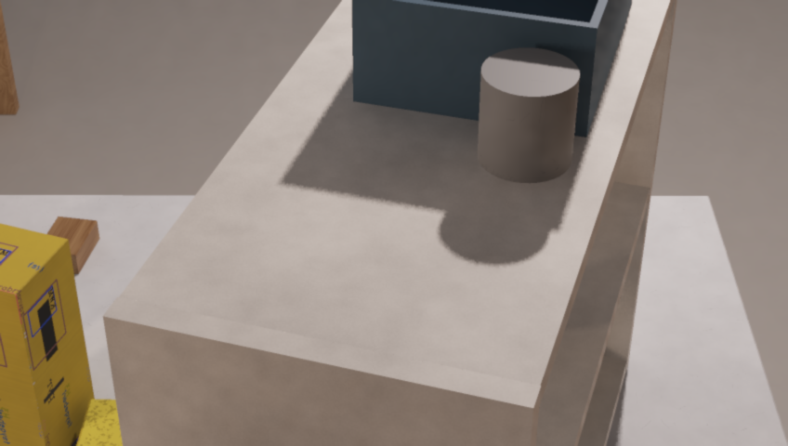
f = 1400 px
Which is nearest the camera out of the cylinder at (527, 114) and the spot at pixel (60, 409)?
the cylinder at (527, 114)
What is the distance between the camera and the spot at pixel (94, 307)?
about 1.323 m
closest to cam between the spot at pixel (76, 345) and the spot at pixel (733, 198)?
the spot at pixel (76, 345)
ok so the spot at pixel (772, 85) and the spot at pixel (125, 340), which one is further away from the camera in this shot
the spot at pixel (772, 85)
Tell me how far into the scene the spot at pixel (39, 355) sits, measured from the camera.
about 1.086 m
